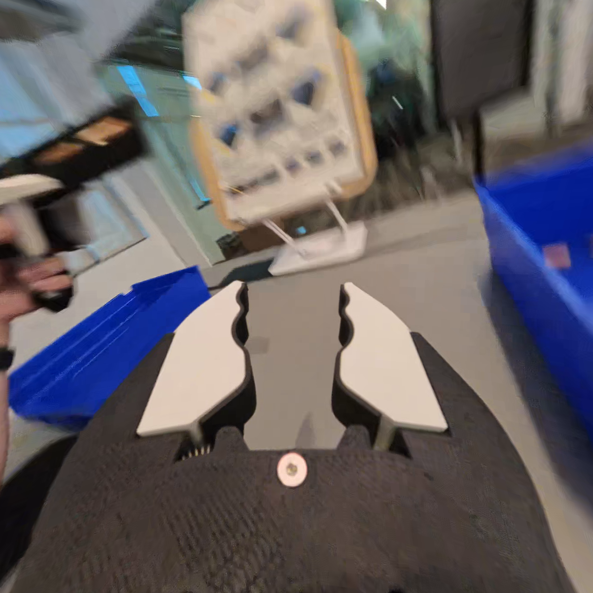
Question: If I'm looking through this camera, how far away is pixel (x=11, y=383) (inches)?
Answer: 15.2

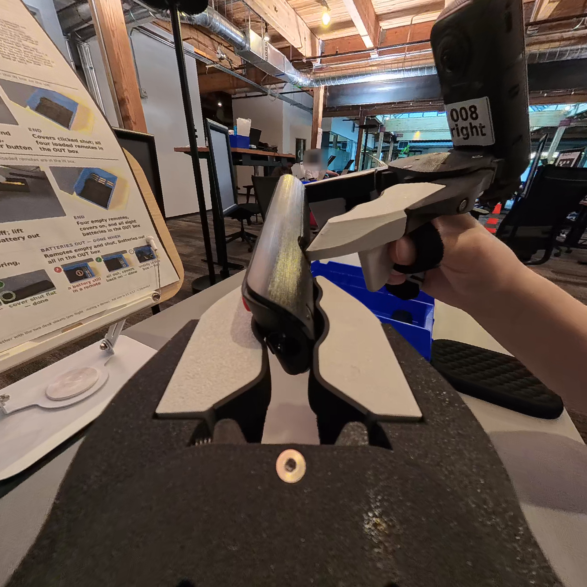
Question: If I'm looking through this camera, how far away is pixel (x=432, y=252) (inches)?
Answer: 6.1

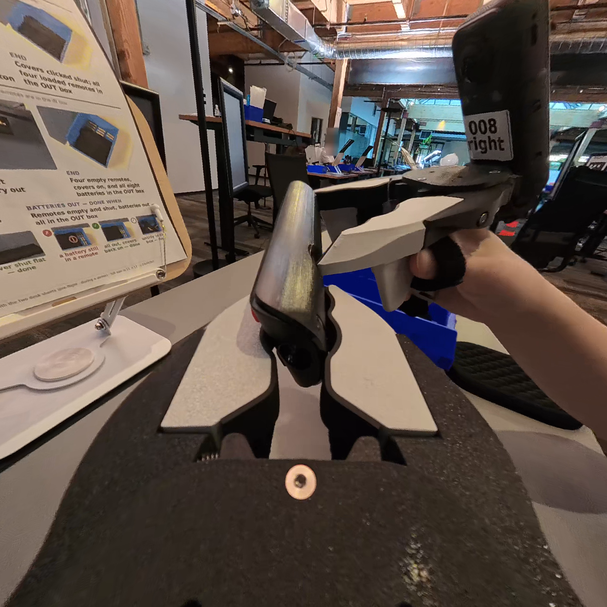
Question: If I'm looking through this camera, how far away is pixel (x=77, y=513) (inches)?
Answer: 1.9

